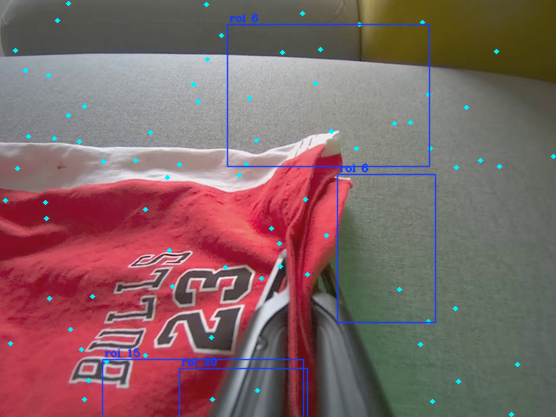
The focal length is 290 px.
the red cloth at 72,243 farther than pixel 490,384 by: 3.3 cm
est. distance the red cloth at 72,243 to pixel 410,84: 30.4 cm
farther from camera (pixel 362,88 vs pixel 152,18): Pixel 152,18
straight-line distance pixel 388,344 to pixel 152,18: 51.2 cm
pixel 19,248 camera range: 16.8 cm
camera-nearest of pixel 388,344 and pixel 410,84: Pixel 388,344
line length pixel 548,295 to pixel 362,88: 21.6 cm
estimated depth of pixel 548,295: 15.6 cm
